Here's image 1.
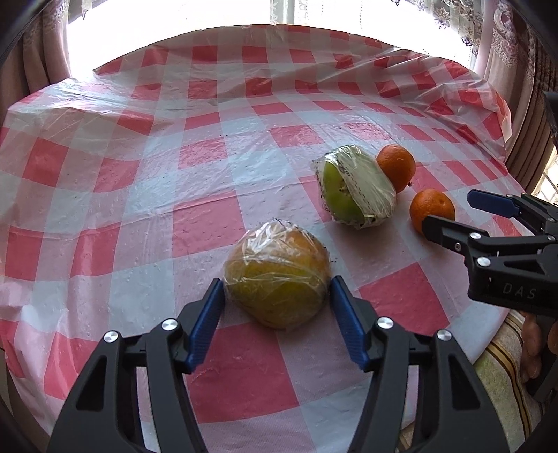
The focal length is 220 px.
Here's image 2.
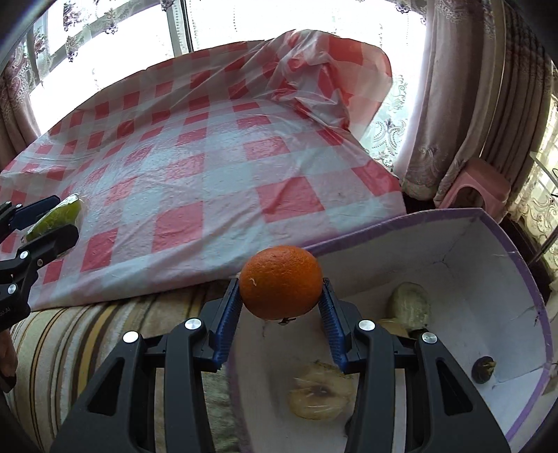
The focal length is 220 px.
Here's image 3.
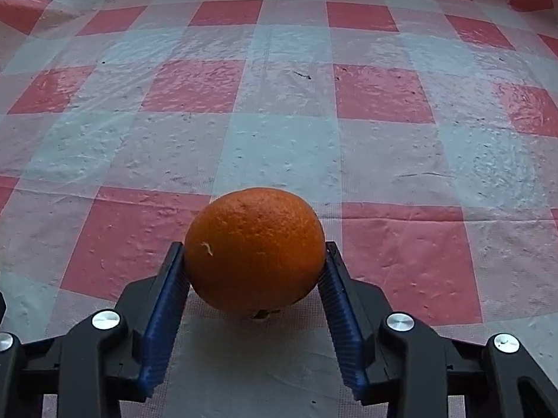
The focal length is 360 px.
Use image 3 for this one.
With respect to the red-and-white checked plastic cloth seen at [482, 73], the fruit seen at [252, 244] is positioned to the left in the frame.
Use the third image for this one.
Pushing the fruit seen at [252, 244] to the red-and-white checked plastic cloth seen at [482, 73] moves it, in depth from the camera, farther
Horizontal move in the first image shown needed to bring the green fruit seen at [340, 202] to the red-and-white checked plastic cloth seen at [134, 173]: left.
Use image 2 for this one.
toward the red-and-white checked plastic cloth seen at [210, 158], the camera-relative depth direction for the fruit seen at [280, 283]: farther
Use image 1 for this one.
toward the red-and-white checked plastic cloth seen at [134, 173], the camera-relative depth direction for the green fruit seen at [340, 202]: farther
